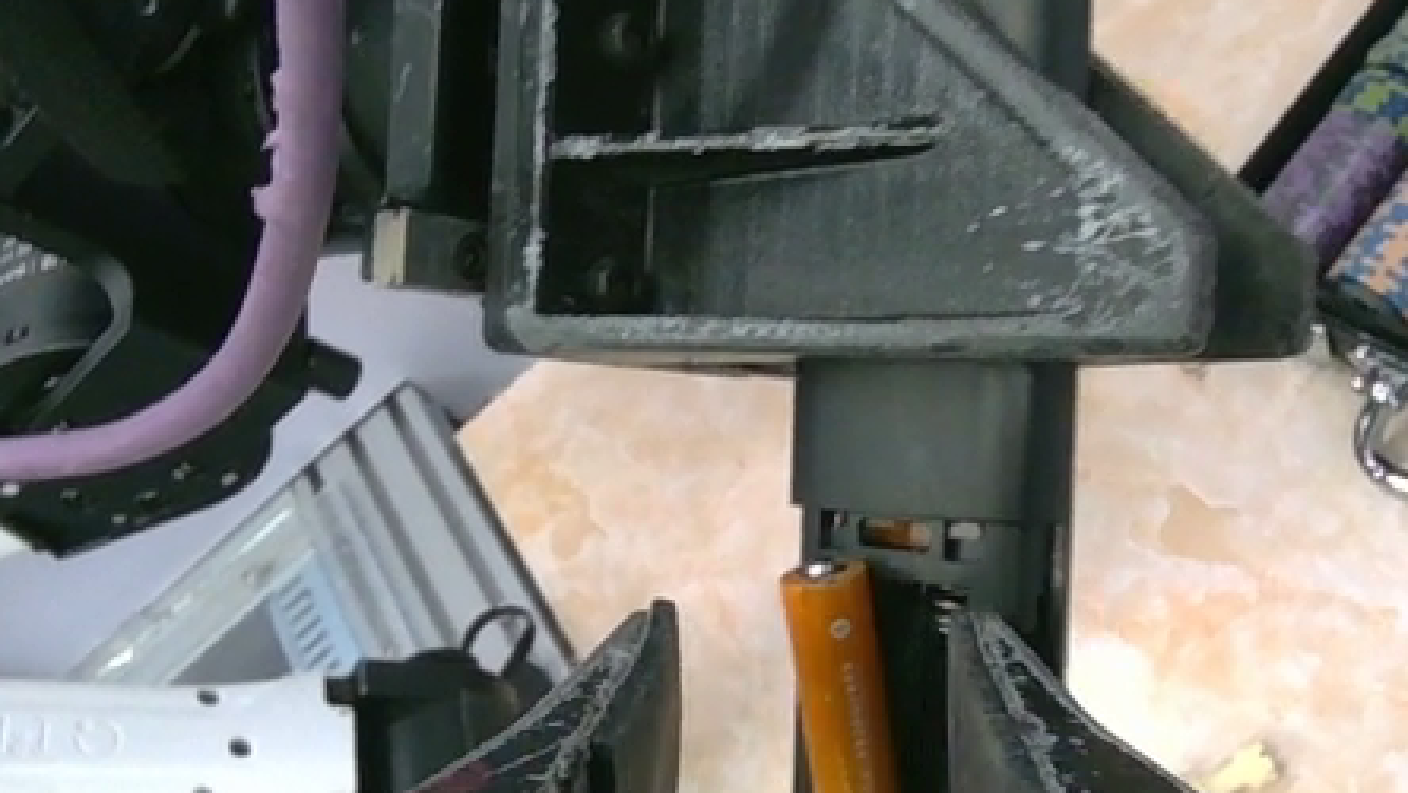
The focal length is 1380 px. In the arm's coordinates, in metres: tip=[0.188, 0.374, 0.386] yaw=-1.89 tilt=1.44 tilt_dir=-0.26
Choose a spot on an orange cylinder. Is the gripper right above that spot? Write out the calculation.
Orange cylinder: pixel (826, 591)
Spot straight below the gripper: (830, 648)
Offset right in the image: about 0.000 m
Offset up in the image: about 0.005 m
Image right, in the arm's axes = (cos(yaw), sin(yaw)) = (cos(-1.89), sin(-1.89)) = (-0.314, -0.949)
Image up, in the arm's axes = (-sin(yaw), cos(yaw)) = (0.949, -0.314)
Move = offset right * image right + offset up * image up = 0.000 * (-0.314, -0.949) + 0.005 * (0.949, -0.314) = (0.005, -0.002) m
New position = tip + move = (0.188, 0.374) + (0.005, -0.002) = (0.193, 0.372) m
Distance to move = sqrt(0.005^2 + (-0.002)^2) = 0.005 m
Lined up (within 0.02 m)? 0.005 < 0.02, so yes
